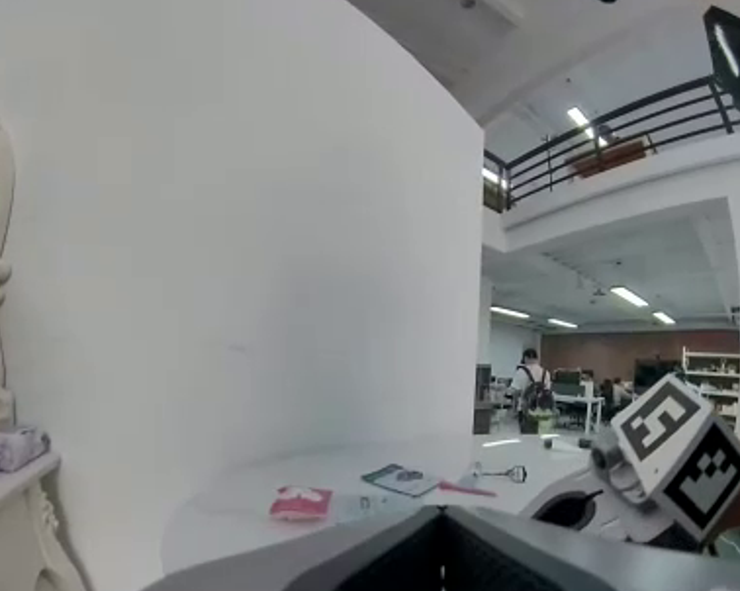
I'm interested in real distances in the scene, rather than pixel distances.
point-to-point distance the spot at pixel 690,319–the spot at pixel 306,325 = 6.095 metres.
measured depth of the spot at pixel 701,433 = 0.080 metres.
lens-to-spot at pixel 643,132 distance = 1.995 metres.
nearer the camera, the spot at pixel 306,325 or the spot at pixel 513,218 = The spot at pixel 306,325.
